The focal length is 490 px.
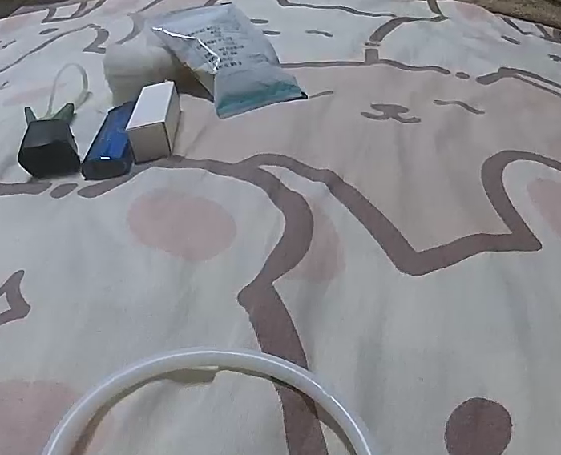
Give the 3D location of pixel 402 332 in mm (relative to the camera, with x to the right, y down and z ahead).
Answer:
(37, 30, 142)

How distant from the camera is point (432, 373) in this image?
0.423ft

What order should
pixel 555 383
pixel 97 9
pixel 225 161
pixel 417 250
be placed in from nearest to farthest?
pixel 555 383 → pixel 417 250 → pixel 225 161 → pixel 97 9

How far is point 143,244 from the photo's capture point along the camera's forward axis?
17.3cm

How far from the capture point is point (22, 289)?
0.153 metres

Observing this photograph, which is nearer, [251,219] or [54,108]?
[251,219]

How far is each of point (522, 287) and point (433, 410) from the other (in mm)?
68

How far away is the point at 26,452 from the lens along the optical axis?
0.101 meters

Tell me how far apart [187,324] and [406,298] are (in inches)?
2.73

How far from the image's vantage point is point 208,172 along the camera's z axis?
0.724 ft

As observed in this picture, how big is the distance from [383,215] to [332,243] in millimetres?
31

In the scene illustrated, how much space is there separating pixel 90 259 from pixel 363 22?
0.407 m

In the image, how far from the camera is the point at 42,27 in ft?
1.775

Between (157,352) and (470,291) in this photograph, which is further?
(470,291)

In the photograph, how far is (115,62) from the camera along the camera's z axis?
29.2 centimetres

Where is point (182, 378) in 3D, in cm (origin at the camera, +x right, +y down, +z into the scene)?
(-2.6, 3.9, 12.3)

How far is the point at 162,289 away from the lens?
153 mm

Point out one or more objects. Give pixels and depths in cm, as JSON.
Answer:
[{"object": "bedspread", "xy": [485, 308], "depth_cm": 15.2}]
